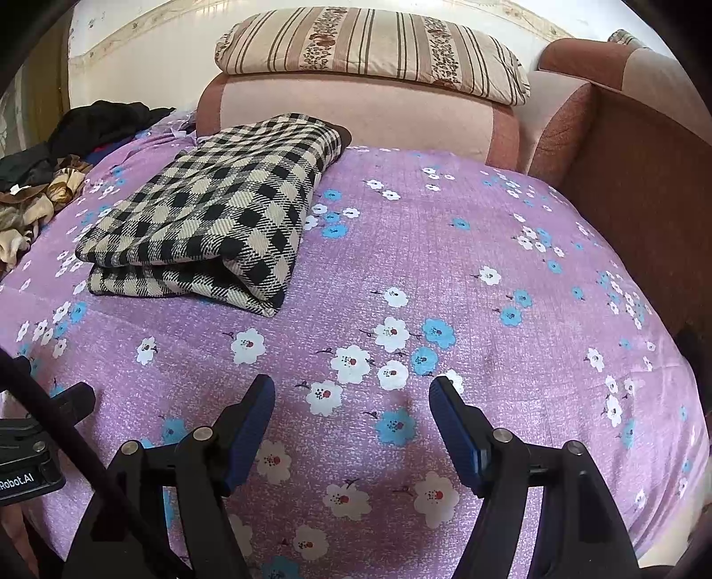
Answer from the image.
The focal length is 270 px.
**Question:** Depth of the flowered sheet at (445, 276) from the viewer? [centimeters] Number only.
**Answer:** 22.2

**Question:** Please tell me whether point (526, 321) or point (409, 121) is farther from the camera.
**Answer:** point (409, 121)

**Question:** I'd like the distance from the camera to point (543, 255). [centimeters] Number only.
**Answer:** 26.3

**Question:** What's the distance from my viewpoint to point (225, 140)? [centimeters] Number only.
**Answer:** 28.6

**Question:** Point (399, 324) or point (285, 523), farther from camera?
**Answer:** point (399, 324)

